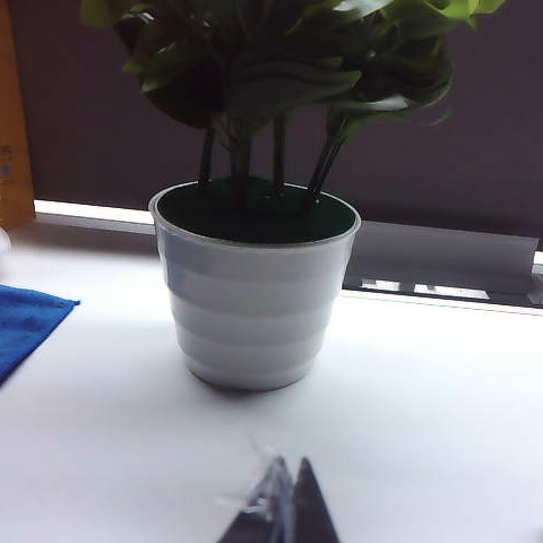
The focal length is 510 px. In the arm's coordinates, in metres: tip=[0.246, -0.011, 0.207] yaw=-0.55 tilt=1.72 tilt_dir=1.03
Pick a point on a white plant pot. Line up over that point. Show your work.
White plant pot: pixel (251, 304)
Going straight down, the gripper lands: below the image
Gap right in the image ≈ -0.048 m
Gap up in the image ≈ 0.250 m
Image right, in the arm's axes = (cos(yaw), sin(yaw)) = (cos(-0.55), sin(-0.55)) = (0.853, -0.523)
Image up, in the arm's axes = (-sin(yaw), cos(yaw)) = (0.523, 0.853)
Move = gap right × image right + gap up × image up = -0.048 × (0.853, -0.523) + 0.250 × (0.523, 0.853) = (0.090, 0.238) m
Target = tip + move = (0.246, -0.011) + (0.090, 0.238) = (0.336, 0.227) m
Length of the move = √(0.090² + 0.238²) = 0.254 m
Lined up already (within 0.02 m)? 0.254 ≥ 0.02, so no
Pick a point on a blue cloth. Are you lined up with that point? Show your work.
Blue cloth: pixel (11, 321)
Going straight down, the gripper lands: below the image
Gap right in the image ≈ -0.266 m
Gap up in the image ≈ 0.324 m
Image right, in the arm's axes = (cos(yaw), sin(yaw)) = (cos(-0.55), sin(-0.55)) = (0.853, -0.523)
Image up, in the arm's axes = (-sin(yaw), cos(yaw)) = (0.523, 0.853)
Move = gap right × image right + gap up × image up = -0.266 × (0.853, -0.523) + 0.324 × (0.523, 0.853) = (-0.057, 0.415) m
Target = tip + move = (0.246, -0.011) + (-0.057, 0.415) = (0.189, 0.404) m
Length of the move = √((-0.057)² + 0.415²) = 0.419 m
Lined up (within 0.02 m)? 0.419 ≥ 0.02, so no
